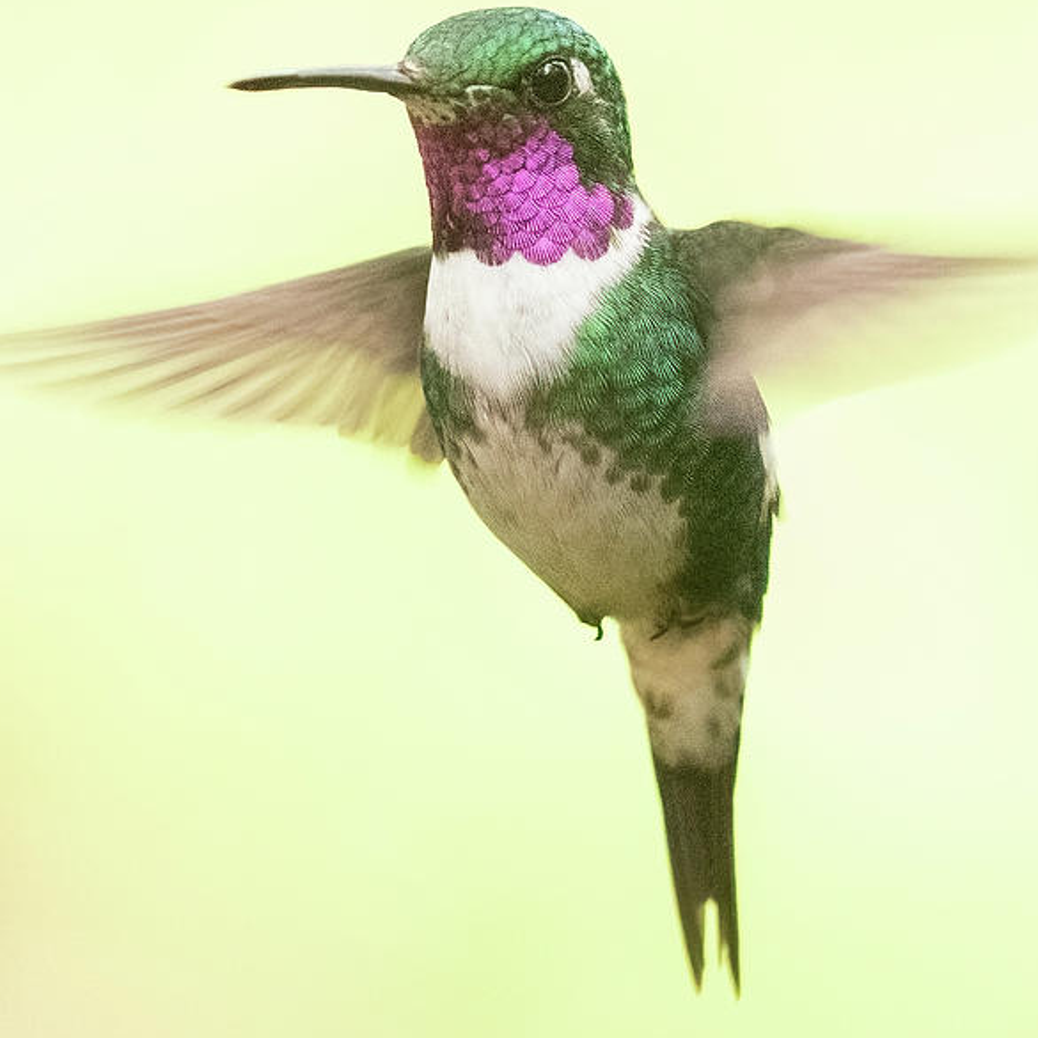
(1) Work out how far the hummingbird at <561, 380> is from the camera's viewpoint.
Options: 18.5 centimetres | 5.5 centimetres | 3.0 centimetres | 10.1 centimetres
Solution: 18.5 centimetres
